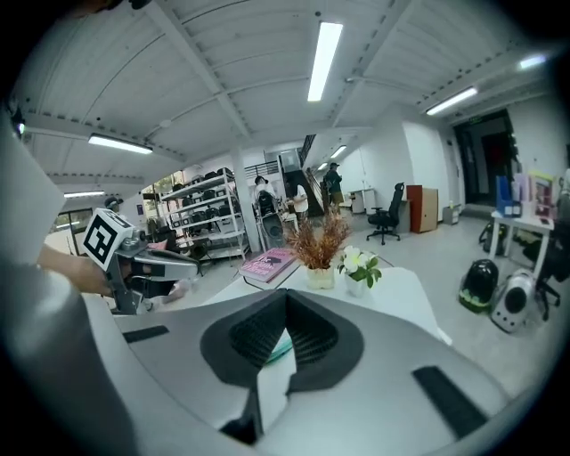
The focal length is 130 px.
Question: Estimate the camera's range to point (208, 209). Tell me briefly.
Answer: I'd say 284 cm.

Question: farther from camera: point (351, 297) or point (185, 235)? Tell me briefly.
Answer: Point (185, 235) is further away.

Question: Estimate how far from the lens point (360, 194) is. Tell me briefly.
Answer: Somewhere near 369 cm.

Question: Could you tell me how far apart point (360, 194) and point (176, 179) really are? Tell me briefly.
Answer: Looks like 581 cm.

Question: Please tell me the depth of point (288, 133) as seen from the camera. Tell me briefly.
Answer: Around 279 cm.

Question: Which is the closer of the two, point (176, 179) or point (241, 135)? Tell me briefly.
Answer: Point (241, 135) is nearer.

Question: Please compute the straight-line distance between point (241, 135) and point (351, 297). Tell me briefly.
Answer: Straight line: 363 cm.

